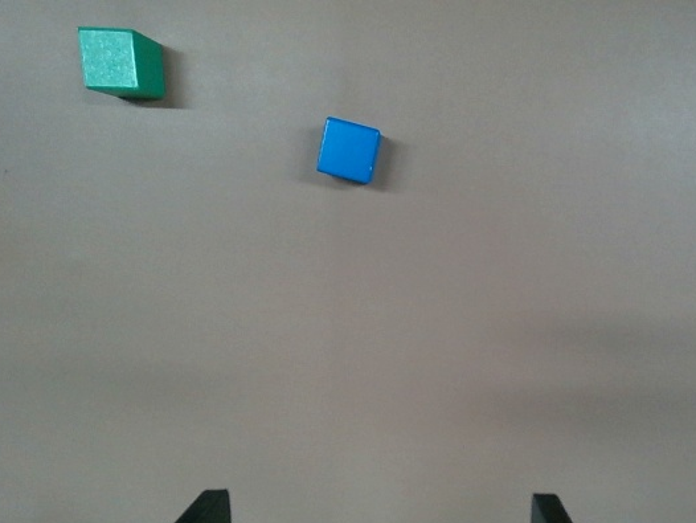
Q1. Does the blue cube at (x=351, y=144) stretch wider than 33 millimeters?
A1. yes

